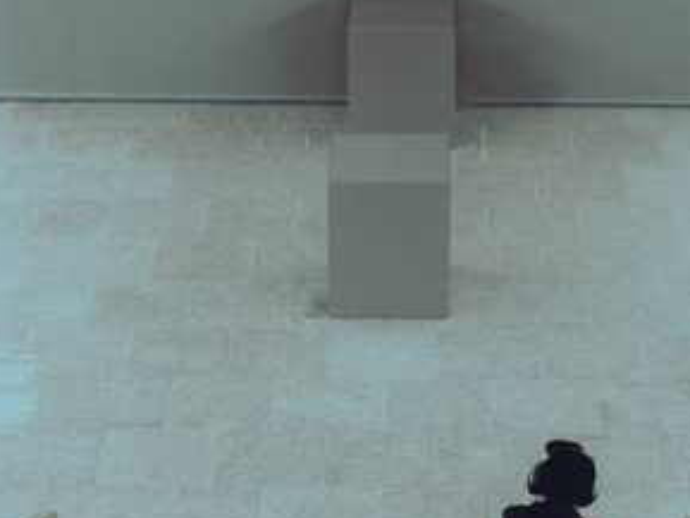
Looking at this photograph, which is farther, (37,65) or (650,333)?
(37,65)

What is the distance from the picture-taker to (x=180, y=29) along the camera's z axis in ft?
53.9

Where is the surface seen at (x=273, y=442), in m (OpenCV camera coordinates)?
(-0.31, 0.79, 12.23)

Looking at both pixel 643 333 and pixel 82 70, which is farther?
pixel 82 70

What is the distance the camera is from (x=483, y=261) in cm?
1424

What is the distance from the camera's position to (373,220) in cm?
1334

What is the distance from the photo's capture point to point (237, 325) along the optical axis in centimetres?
1339

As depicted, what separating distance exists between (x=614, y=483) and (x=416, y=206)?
2.03 meters

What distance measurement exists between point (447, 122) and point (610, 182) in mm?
937

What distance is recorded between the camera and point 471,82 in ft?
53.8

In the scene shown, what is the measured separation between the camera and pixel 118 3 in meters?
16.4

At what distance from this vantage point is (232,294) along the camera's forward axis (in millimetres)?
13750

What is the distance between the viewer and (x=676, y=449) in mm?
12183

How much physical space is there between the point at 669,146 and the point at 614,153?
0.34 m

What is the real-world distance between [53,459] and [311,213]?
10.4 feet

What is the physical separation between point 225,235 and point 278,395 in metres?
1.97

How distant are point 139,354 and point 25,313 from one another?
2.50ft

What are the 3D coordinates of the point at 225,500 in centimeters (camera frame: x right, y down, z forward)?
(-50, 100, 1174)

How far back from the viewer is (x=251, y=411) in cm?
1252

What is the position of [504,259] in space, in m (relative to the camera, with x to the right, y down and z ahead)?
(0.80, 0.00, 14.26)
